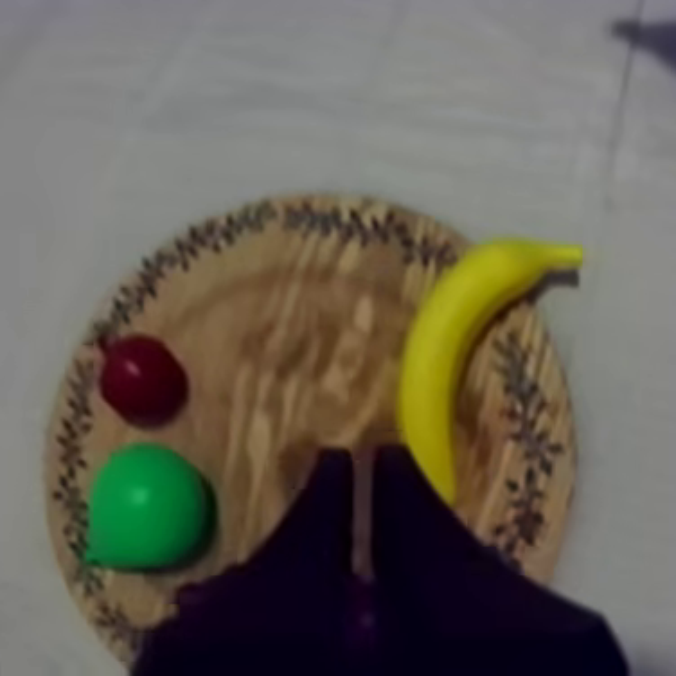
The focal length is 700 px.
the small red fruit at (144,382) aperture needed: 5.9 centimetres
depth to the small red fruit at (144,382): 40.0 centimetres
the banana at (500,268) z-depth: 36.1 centimetres
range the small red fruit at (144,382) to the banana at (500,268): 21.4 centimetres
